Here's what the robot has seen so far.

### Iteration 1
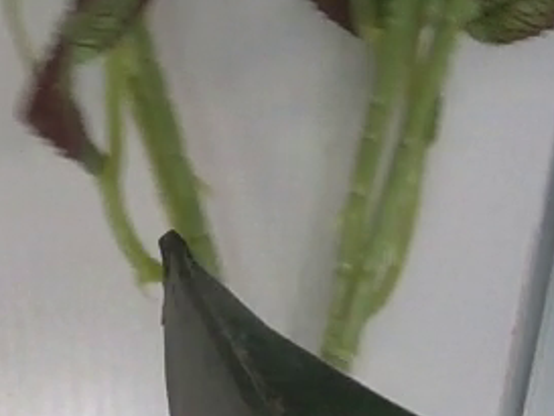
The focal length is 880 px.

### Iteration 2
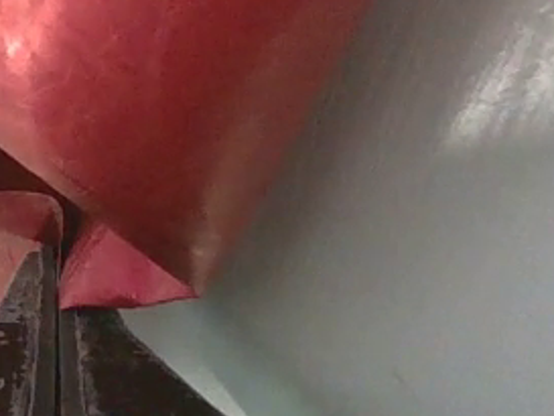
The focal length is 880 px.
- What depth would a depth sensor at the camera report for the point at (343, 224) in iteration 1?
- 17.9 cm from the camera.
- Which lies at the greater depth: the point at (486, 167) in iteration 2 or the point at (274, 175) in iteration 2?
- That would be the point at (274, 175) in iteration 2.

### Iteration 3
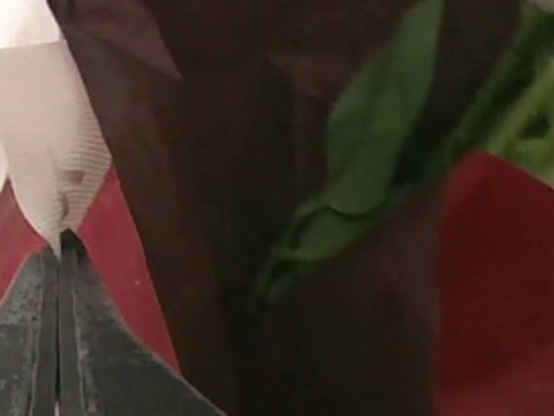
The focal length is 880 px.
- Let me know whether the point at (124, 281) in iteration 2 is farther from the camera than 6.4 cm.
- Yes

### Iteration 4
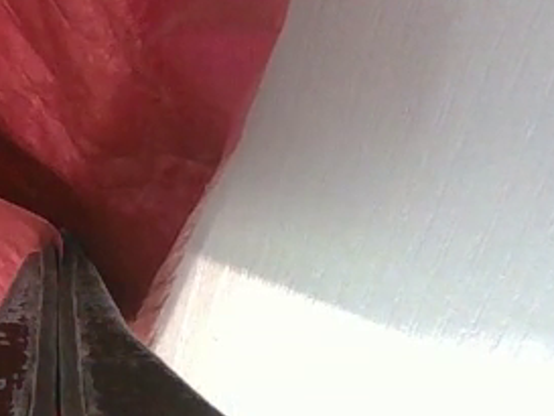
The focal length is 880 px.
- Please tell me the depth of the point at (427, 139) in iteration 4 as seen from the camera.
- Approximately 12.9 cm.

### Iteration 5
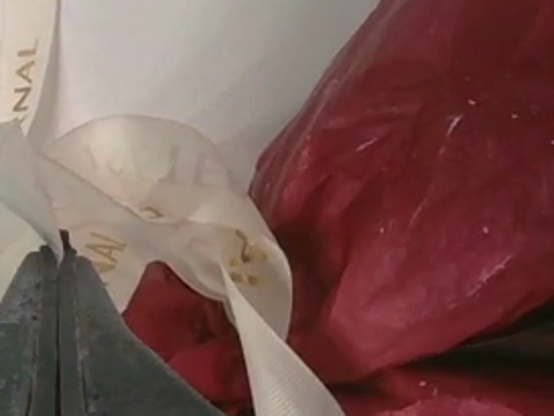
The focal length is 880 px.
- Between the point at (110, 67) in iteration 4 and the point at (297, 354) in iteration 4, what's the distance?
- It's about 5.7 cm.
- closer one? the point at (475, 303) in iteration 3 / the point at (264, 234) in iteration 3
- The point at (475, 303) in iteration 3 is nearer.
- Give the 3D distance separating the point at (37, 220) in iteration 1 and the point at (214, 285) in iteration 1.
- Somewhere around 5.2 cm.
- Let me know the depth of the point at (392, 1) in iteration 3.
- Around 21.5 cm.
